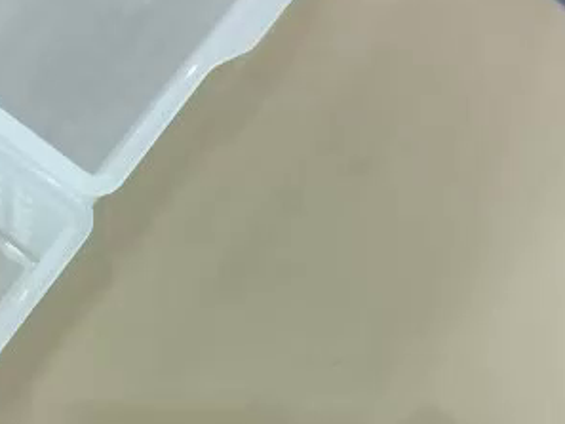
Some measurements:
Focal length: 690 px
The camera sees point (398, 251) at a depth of 29.7 cm.
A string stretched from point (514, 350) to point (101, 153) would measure 20.3 cm.
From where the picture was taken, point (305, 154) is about 29.5 cm away.
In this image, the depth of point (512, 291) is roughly 31.3 cm.
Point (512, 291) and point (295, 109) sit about 13.1 cm from each other.
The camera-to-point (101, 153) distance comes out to 26.0 cm.
